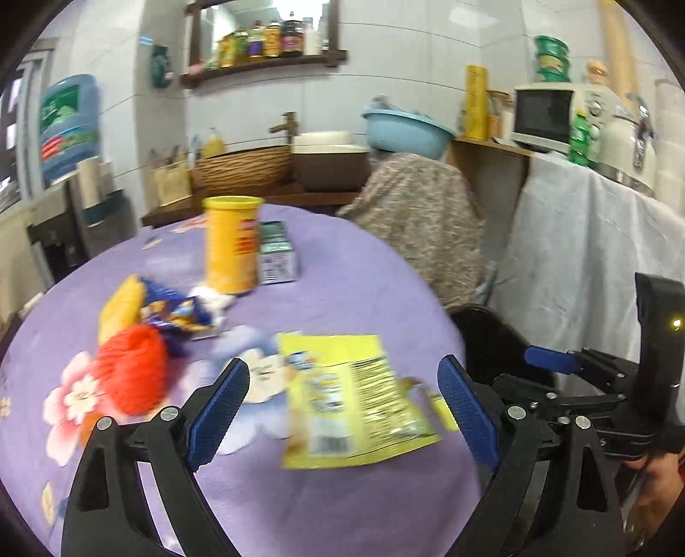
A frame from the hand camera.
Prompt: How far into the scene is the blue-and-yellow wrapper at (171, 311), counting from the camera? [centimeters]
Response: around 22.8 cm

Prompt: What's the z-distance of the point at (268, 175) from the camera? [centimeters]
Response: around 77.9 cm

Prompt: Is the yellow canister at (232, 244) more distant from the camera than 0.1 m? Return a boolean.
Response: true

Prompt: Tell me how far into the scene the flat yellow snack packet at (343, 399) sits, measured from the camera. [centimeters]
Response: around 19.3 cm

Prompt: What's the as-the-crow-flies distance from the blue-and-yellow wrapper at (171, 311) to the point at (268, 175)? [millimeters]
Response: around 678 mm

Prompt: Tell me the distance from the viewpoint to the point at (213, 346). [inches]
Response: around 9.5 in

